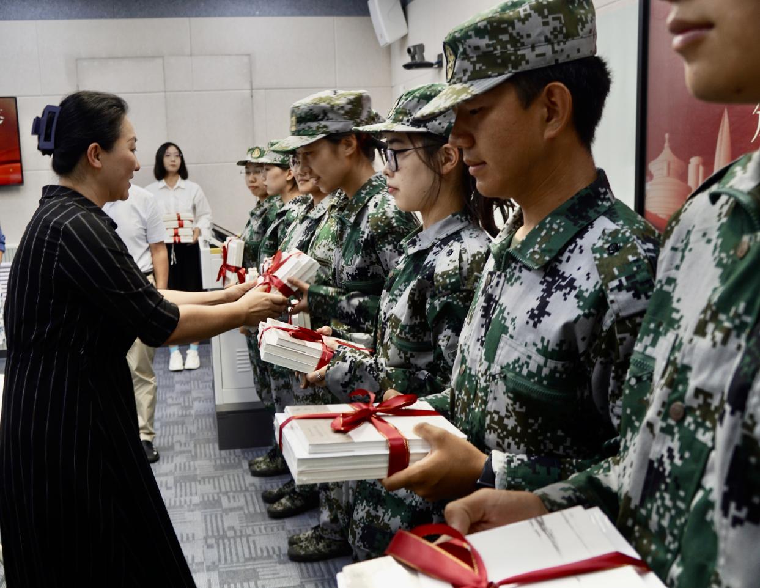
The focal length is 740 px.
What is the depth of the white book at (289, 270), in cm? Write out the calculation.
Endpoints: (268, 259), (312, 282)
Actual size ≈ 17.1 cm
Apparent size = √((312 - 268)² + (282 - 259)²) = 50 px
Depth = focal length · actual size / apparent size = 740 · 17.1 / 50 = 253.1 cm
